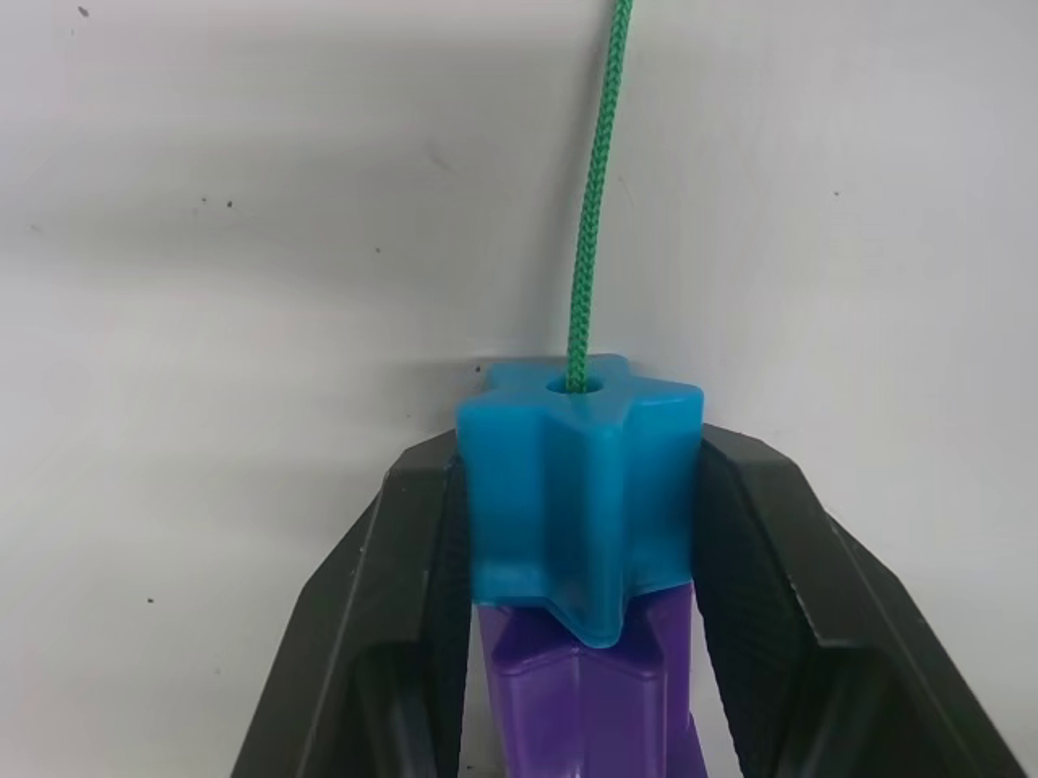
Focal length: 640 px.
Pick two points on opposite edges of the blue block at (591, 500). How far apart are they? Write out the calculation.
True span ~ 3.0 cm
Opposite edges: (470, 491), (691, 508)
Span in pixels = sqrt((691 - 470)**2 + (508 - 491)**2) = 222 px
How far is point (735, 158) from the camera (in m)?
0.094
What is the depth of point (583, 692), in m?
0.090
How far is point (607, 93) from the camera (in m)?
0.088
